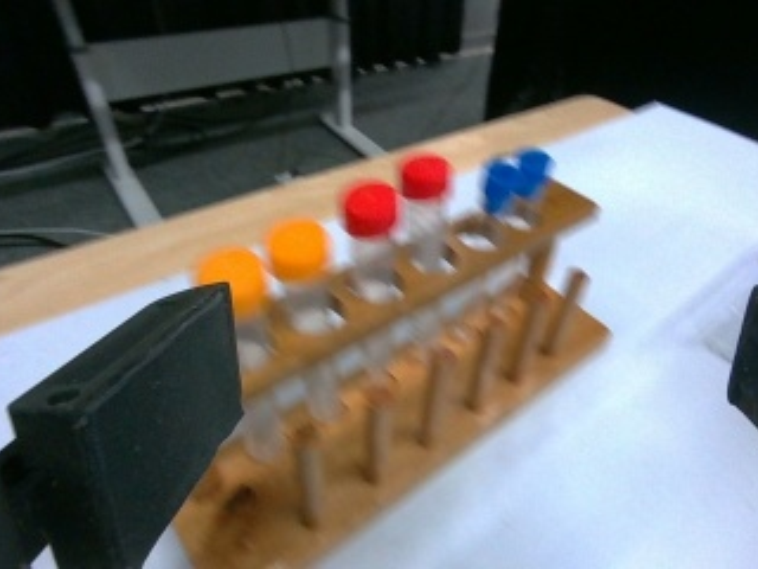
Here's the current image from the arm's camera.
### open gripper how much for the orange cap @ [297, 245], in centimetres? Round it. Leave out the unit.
2

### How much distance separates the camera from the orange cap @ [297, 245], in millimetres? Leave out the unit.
164

